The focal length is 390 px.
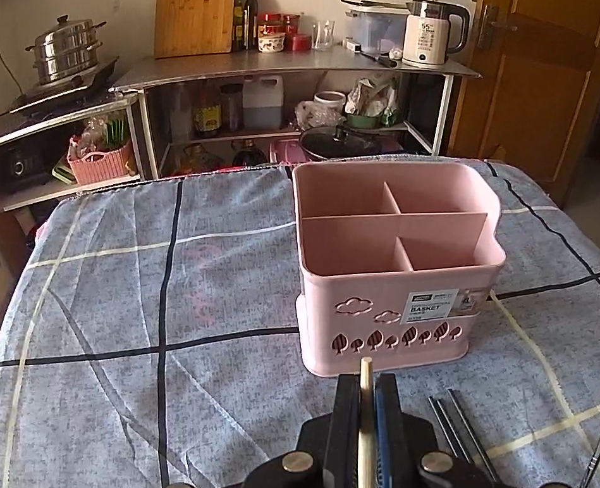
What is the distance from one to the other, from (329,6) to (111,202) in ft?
4.283

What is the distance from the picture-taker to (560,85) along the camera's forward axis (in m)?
1.316

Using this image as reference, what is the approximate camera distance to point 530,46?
1.204 meters

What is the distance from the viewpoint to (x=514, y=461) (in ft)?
0.752

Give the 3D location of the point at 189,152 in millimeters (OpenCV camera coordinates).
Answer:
(-466, -381, 1552)

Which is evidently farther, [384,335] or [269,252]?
[269,252]

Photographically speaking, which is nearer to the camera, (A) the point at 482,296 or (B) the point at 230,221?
(A) the point at 482,296

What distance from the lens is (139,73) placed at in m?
1.162

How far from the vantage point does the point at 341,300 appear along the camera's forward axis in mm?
258

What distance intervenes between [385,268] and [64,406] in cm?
30.7

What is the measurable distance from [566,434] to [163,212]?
522 millimetres

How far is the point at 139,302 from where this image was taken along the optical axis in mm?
372

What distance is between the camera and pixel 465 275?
0.251 m

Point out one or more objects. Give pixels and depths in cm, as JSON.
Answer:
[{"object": "cloth", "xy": [121, 349], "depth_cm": 33.1}]

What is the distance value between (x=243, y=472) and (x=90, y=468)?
0.130 metres

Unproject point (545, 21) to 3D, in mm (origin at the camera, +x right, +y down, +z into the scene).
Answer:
(909, -930, 1129)

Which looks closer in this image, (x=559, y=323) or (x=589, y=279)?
(x=559, y=323)

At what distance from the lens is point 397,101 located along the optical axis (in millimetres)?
1535
